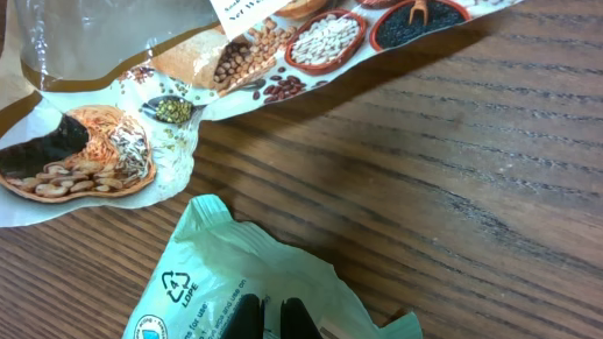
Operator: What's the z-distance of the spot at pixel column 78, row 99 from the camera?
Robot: It's roughly 101 millimeters from the lens.
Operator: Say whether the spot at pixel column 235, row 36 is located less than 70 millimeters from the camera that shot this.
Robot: no
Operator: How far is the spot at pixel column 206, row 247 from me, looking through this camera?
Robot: That's 109 millimeters.
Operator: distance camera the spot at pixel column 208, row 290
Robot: Maybe 102 millimeters.
